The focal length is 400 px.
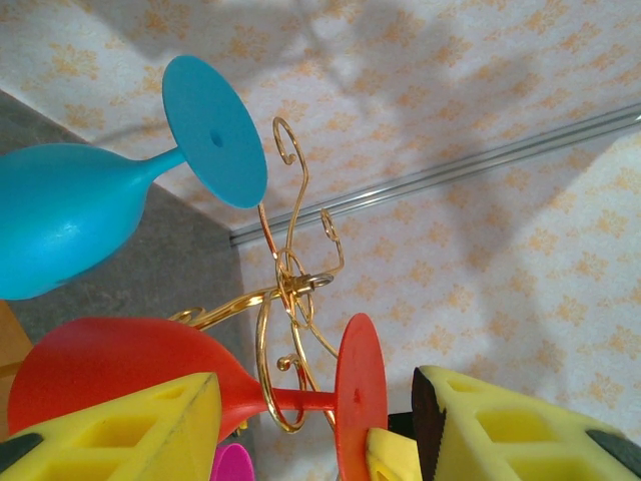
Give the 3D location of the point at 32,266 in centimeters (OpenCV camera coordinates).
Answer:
(-15.2, 1.3, 20.9)

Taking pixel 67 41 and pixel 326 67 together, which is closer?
pixel 67 41

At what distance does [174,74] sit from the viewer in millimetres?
165

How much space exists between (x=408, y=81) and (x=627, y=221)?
52.2 cm

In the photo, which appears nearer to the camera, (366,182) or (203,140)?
(203,140)

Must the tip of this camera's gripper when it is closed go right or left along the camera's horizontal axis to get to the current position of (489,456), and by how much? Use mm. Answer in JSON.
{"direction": "right", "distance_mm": 24}

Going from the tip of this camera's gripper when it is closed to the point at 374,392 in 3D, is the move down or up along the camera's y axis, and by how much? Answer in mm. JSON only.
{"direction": "down", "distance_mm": 36}

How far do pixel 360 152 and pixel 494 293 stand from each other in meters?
0.387

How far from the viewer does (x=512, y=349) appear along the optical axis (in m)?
0.750

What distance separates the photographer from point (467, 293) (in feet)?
2.629

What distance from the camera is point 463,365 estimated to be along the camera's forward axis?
2.521 ft

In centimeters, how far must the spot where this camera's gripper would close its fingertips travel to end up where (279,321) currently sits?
83.3

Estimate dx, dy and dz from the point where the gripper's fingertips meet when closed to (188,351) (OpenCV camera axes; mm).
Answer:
(-64, 20, 100)

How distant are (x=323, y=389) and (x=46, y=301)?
0.565 m

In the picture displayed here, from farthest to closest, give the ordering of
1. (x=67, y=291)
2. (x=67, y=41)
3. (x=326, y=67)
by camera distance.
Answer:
(x=326, y=67) > (x=67, y=291) > (x=67, y=41)

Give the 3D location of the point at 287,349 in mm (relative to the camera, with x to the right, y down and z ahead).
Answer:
(-62, 242, 884)

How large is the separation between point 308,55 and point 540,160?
0.579 m

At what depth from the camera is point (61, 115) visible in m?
0.519

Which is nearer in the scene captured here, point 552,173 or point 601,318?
point 601,318

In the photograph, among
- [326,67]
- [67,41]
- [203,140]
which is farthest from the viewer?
[326,67]

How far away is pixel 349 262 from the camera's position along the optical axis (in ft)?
2.937

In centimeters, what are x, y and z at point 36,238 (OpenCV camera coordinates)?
(-14.2, -0.1, 19.8)

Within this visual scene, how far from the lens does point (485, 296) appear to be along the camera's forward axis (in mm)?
790

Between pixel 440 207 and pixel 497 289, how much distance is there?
207mm

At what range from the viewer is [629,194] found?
757mm

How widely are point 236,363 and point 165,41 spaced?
1.340 feet

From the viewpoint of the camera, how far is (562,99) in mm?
711
